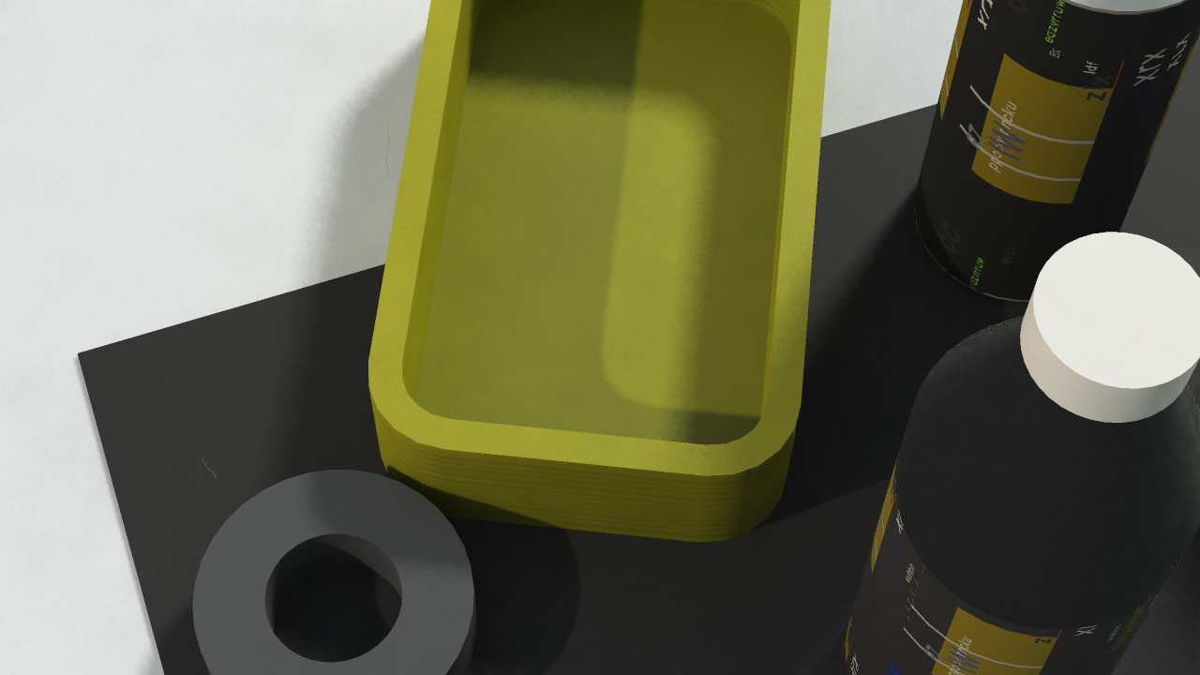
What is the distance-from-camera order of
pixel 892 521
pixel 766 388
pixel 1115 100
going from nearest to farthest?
pixel 892 521 < pixel 1115 100 < pixel 766 388

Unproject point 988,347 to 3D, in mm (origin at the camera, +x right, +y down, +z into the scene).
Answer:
(71, 2, 427)

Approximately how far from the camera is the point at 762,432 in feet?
1.778

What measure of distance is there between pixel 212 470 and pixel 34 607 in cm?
5.4

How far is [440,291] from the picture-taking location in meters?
0.600

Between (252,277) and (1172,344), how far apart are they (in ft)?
0.938

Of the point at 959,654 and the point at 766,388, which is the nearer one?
the point at 959,654

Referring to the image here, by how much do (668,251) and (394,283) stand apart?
0.270 feet

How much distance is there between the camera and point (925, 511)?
1.433 feet

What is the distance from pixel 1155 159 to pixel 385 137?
0.206m

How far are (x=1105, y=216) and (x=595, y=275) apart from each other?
0.130 meters

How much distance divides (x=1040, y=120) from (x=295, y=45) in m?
0.217

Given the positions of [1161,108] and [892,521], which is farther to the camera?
[1161,108]

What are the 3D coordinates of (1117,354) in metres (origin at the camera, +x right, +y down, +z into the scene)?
(0.086, 0.003, 0.388)

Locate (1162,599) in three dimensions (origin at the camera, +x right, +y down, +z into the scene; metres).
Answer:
(0.136, 0.063, 0.566)

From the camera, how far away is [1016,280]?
0.590m

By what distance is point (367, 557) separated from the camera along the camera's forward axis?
560 mm

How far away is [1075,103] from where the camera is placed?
519mm

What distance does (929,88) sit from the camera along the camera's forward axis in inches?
25.03

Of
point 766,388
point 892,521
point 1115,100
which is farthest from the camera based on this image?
point 766,388

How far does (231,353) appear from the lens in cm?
59.4

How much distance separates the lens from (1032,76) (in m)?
0.516

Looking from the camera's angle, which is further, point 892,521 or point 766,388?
point 766,388
